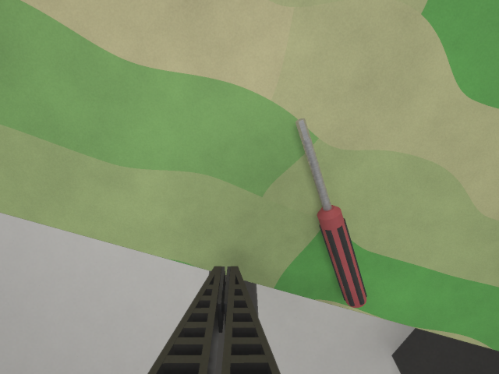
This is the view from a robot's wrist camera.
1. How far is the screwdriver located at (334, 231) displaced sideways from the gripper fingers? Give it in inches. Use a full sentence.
The left/right displacement of the screwdriver located at (334, 231) relative to the tool tip is 2.3 inches to the right.
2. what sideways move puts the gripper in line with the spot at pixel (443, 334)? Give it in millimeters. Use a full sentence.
With respect to the gripper tips, the lateral displacement of the spot at pixel (443, 334) is 156 millimeters to the right.
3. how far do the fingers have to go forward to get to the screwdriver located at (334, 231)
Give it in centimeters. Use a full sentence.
The screwdriver located at (334, 231) lies ahead of the gripper tips, along the gripper axis, by 2.2 centimeters.
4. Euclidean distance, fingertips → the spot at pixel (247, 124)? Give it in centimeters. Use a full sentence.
Right now, the spot at pixel (247, 124) is 7.8 centimeters from the gripper tips.
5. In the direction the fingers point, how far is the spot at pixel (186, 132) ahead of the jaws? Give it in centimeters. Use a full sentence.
The remaining forward travel before the fingers are even with the spot at pixel (186, 132) is 3.5 centimeters.
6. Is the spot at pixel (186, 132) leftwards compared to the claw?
Yes.
